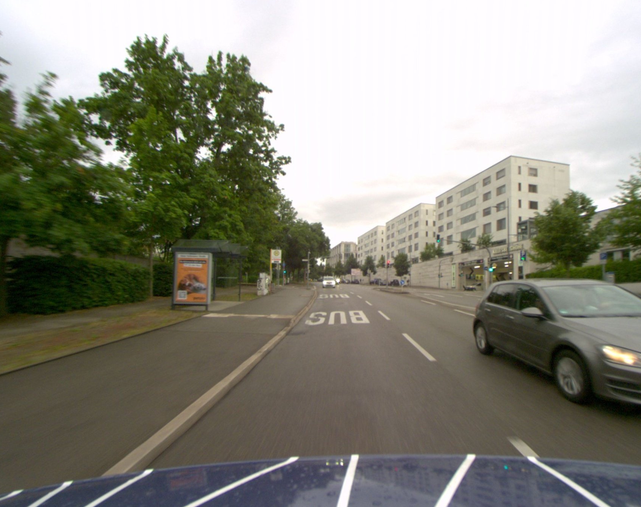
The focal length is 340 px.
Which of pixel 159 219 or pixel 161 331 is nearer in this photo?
pixel 161 331

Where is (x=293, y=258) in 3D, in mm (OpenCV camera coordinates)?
(-5218, 1201, 75615)

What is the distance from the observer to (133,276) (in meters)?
15.5

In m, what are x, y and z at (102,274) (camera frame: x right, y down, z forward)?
(-7.91, 0.86, 13.58)

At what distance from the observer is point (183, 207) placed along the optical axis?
19.1 metres

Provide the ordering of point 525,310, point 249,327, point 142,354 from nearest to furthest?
point 525,310 < point 142,354 < point 249,327

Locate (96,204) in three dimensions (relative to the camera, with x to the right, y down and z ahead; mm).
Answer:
(-6461, -1372, 11032)

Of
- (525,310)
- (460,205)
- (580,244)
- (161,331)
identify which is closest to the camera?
(525,310)

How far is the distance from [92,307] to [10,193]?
6.19 metres

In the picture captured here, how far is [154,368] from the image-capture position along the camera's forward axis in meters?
6.28

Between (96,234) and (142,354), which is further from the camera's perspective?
(96,234)

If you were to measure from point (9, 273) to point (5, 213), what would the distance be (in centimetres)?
345

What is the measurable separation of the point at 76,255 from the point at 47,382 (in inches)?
188

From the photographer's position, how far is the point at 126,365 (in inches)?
258

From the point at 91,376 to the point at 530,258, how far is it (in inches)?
1993

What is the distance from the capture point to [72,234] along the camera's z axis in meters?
9.58

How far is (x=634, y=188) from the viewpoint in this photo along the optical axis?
929 inches

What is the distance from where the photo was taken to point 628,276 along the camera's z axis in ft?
80.5

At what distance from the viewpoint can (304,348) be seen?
841 cm

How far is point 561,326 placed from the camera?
15.3 ft

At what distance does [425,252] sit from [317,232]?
86.5 feet

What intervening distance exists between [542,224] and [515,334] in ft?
79.7

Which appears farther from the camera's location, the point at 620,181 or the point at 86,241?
the point at 620,181
